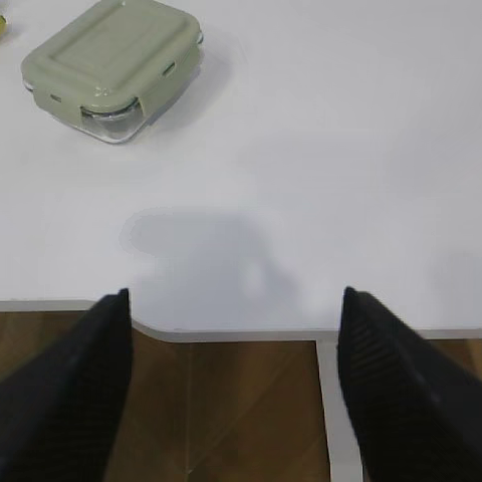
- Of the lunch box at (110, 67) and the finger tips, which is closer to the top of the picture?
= the lunch box at (110, 67)
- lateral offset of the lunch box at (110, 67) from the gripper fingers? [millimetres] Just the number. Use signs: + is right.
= -90
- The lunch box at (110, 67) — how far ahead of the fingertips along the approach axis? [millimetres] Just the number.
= 299
